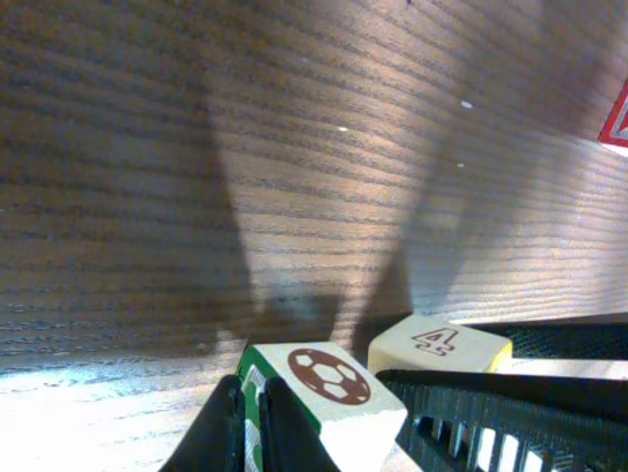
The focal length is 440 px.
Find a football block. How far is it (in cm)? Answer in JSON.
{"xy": [355, 411], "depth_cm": 9.1}
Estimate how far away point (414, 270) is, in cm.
14.1
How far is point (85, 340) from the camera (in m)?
0.086
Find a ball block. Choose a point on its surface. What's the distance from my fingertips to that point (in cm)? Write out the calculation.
Where the fingertips would meet: pixel (249, 398), depth ≈ 9.5 cm
Ball block: pixel (425, 343), depth ≈ 12.3 cm
Forward = object depth − fingertip depth = 12.3 − 9.5 = 2.8 cm
Right of the fingertips ≈ 4.9 cm
Down from the fingertips ≈ -0.6 cm
Straight-line distance = √(forward² + right² + down²) = √(2.8² + 4.9² + (-0.6)²) = 5.7 cm
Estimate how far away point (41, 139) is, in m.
0.067
